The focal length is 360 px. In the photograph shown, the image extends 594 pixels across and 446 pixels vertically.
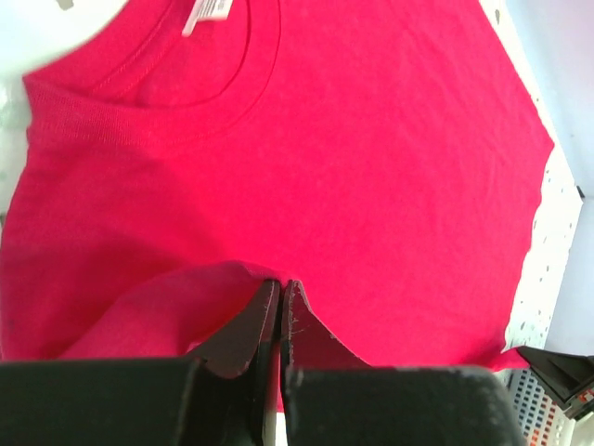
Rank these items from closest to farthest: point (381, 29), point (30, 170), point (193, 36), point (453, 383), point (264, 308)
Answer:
point (453, 383) < point (264, 308) < point (30, 170) < point (193, 36) < point (381, 29)

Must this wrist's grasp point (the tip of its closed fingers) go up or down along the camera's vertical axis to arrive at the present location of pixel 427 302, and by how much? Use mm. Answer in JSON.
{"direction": "down", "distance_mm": 63}

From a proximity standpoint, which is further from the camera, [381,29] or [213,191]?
[381,29]

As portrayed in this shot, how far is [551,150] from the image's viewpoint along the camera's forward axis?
629 mm

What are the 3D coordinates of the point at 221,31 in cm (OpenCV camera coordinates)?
(-4.8, -11.4, 21.0)

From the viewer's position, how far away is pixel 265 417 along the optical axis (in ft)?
0.235

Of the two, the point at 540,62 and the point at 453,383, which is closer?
the point at 453,383

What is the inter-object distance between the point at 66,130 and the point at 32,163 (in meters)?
0.020

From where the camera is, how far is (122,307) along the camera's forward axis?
18.0cm

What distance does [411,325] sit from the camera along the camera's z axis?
0.394 meters

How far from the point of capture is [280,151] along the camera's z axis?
9.88 inches

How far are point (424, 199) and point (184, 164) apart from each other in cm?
26.3

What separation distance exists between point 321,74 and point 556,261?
28.49 inches

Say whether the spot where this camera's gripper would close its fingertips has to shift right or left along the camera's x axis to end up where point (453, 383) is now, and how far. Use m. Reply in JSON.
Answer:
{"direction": "right", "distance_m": 0.022}

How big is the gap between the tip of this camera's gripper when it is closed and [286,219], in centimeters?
11.7

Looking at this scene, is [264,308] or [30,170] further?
[30,170]

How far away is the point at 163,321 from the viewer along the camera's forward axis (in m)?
0.169

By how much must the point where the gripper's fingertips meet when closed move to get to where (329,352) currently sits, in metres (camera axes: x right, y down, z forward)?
(0.014, 0.002, -0.071)

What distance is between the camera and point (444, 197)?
407 millimetres

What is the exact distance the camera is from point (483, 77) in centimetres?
43.3

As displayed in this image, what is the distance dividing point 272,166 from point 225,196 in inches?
1.65

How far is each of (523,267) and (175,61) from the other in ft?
2.077

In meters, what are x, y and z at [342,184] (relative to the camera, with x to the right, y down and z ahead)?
(0.032, -0.034, 0.297)

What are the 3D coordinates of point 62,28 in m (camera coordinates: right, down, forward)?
(-0.111, -0.091, 0.165)

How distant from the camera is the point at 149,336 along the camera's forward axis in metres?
0.171

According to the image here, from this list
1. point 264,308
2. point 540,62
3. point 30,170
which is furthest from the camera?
point 540,62

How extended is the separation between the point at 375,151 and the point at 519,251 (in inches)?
16.08
